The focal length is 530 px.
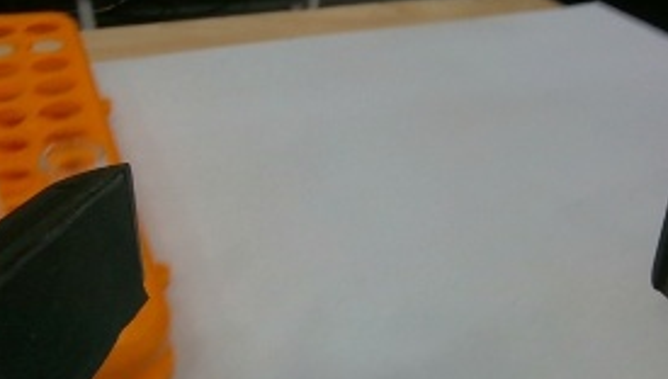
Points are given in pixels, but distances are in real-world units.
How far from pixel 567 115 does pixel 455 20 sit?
0.556ft

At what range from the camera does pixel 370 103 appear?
368 millimetres

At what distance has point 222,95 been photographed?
0.352 m

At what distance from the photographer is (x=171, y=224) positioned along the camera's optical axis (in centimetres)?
25.8

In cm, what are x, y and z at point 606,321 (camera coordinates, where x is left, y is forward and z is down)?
(-12.6, 24.3, 6.1)

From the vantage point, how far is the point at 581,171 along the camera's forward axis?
0.335 m

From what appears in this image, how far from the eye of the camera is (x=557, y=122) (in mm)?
378

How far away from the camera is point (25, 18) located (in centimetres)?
29.9

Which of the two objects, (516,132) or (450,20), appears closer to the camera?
(516,132)

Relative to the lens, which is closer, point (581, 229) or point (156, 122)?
point (581, 229)

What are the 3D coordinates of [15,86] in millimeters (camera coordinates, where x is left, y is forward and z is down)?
(150, 249, -49)

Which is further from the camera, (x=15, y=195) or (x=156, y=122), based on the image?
(x=156, y=122)

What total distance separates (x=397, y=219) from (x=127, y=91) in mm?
195

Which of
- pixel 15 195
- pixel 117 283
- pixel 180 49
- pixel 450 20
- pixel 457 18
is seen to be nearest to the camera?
pixel 117 283

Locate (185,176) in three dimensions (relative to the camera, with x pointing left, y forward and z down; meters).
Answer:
(0.079, 0.285, -0.007)

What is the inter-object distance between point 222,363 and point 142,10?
74.30 inches

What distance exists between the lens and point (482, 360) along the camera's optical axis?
220 millimetres

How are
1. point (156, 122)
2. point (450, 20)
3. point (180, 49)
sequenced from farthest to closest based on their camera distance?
point (450, 20) > point (180, 49) > point (156, 122)

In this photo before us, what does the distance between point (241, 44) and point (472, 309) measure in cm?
27.4

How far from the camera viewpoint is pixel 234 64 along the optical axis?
15.20 inches

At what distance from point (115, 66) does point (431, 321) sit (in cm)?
27.4

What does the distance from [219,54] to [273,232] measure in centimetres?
18.8

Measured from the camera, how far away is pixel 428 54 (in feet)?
1.442
